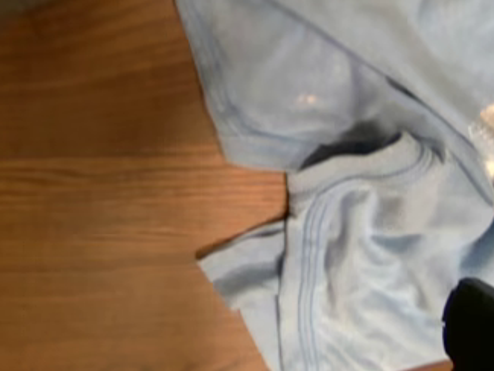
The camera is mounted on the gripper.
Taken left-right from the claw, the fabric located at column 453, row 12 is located 13.2 cm right.
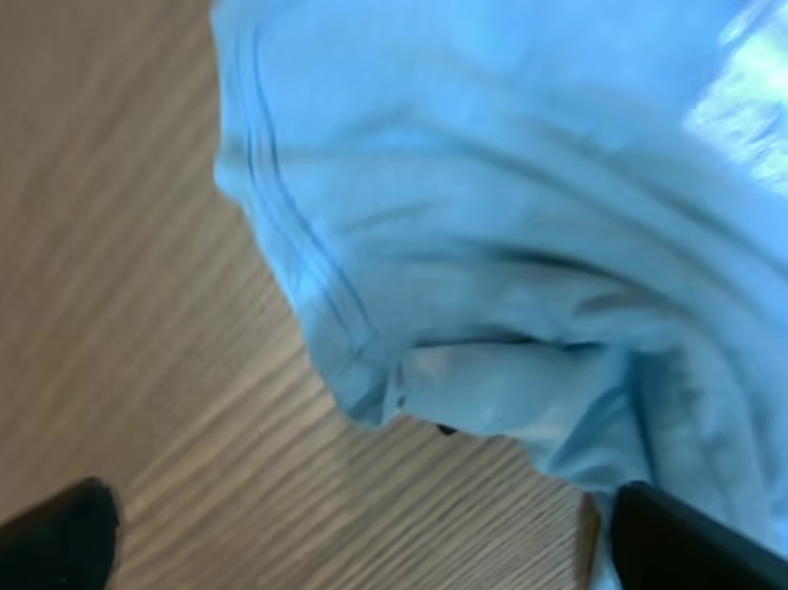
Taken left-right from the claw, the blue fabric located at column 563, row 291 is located 6.3 cm right.
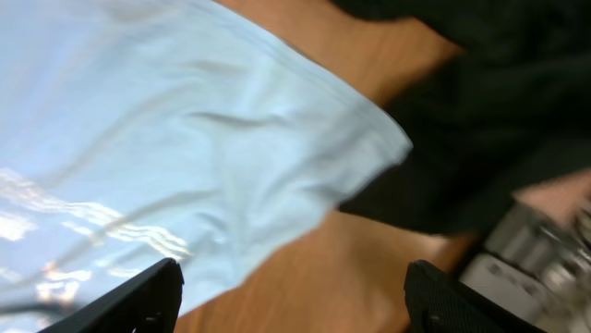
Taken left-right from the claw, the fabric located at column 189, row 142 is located 10.1 cm left.
